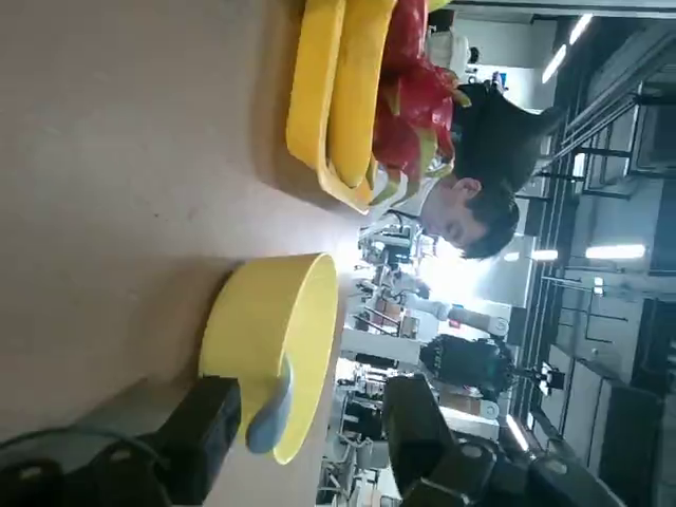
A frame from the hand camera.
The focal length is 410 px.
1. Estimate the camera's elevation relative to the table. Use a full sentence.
The camera is 10.2 cm above the table.
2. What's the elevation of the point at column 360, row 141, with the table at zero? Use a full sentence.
Relative to the table, the height of the point at column 360, row 141 is 3.3 cm.
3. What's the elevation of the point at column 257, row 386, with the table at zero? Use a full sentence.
The point at column 257, row 386 is 4.0 cm above the table.
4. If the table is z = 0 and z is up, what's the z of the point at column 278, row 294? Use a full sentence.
Relative to the table, the height of the point at column 278, row 294 is 3.8 cm.
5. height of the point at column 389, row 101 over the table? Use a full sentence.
Measured up from the table, the point at column 389, row 101 is at 4.8 cm.
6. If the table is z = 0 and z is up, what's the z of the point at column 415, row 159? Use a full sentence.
The point at column 415, row 159 is 7.9 cm above the table.
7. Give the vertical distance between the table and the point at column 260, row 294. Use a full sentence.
Measured up from the table, the point at column 260, row 294 is at 2.8 cm.
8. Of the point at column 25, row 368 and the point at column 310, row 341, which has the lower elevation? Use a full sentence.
Of the point at column 25, row 368 and the point at column 310, row 341, the point at column 25, row 368 is lower.
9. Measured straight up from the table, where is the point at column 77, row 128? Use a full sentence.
Measured up from the table, the point at column 77, row 128 is at 0.0 cm.
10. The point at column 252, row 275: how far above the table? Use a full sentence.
Measured up from the table, the point at column 252, row 275 is at 1.7 cm.
